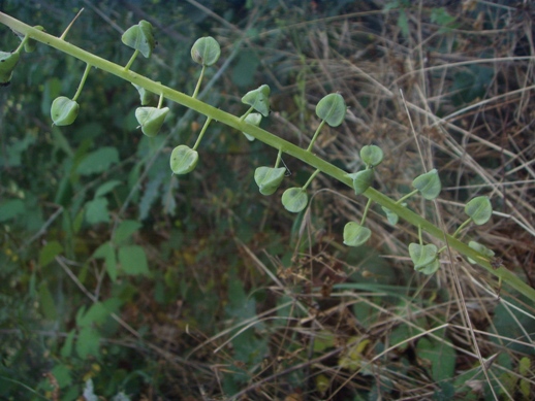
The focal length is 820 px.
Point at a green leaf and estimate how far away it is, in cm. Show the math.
Pixel: (98, 161)
Endpoints: (76, 171), (118, 152)
Apparent span = sqrt((118 - 76)**2 + (171 - 152)**2) = 46 px
Actual span ~ 3.4 cm
Depth = focal length * actual span / apparent span = 820 * 3.4 / 46 = 60.6 cm
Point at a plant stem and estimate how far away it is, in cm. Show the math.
Pixel: (82, 81)
Endpoints: (74, 100), (90, 64)
Apparent span = sqrt((90 - 74)**2 + (100 - 64)**2) = 39 px
Actual span ~ 1.6 cm
Depth = focal length * actual span / apparent span = 820 * 1.6 / 39 = 33.6 cm
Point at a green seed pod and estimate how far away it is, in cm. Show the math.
Pixel: (140, 37)
Endpoints: (131, 27), (151, 54)
Apparent span = sqrt((151 - 131)**2 + (54 - 27)**2) = 34 px
Actual span ~ 1.4 cm
Depth = focal length * actual span / apparent span = 820 * 1.4 / 34 = 33.8 cm
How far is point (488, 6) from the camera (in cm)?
53.5
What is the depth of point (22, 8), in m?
0.549
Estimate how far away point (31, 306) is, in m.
0.605
